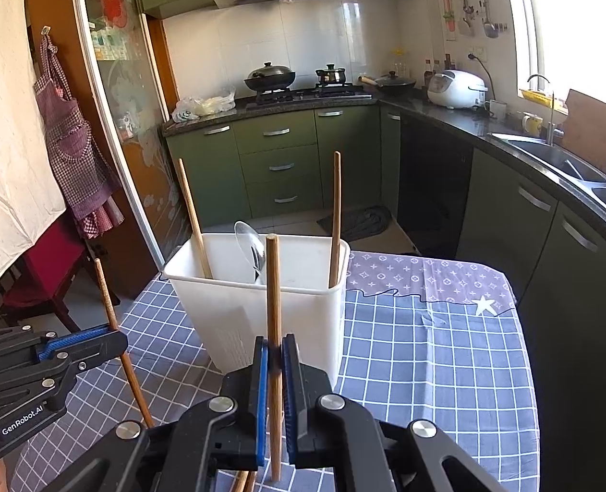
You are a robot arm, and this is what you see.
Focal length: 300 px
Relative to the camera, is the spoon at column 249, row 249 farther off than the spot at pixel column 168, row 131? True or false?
False
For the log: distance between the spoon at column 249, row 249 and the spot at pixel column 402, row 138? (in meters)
1.43 metres
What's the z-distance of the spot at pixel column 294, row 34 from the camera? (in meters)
1.73 metres
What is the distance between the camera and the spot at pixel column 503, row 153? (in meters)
0.71 metres
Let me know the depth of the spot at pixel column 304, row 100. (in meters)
1.61 metres
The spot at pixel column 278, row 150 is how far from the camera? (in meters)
1.70 metres
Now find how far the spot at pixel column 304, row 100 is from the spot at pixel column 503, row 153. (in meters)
1.22 metres
